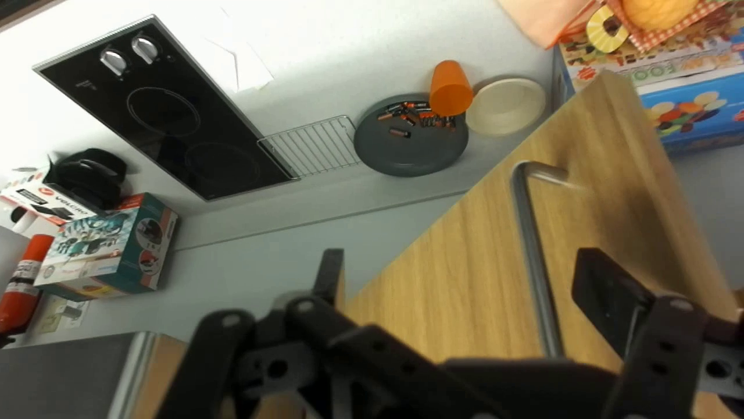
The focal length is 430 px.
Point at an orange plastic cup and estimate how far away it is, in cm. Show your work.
Location: (450, 88)
Opposite edges: (451, 60), (451, 116)
Apparent span = 116 - 60 = 56 px
Physical span ~ 10.2 cm
Depth = focal length * physical span / apparent span = 430 * 10.2 / 56 = 78.3 cm
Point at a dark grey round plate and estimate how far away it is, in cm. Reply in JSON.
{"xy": [406, 160], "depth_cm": 100.9}
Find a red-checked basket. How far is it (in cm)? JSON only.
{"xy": [646, 40], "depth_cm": 64.7}
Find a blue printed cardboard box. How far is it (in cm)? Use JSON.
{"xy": [698, 110], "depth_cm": 65.8}
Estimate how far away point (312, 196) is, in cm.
115.7
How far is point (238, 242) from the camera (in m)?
1.181
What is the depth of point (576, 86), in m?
0.682
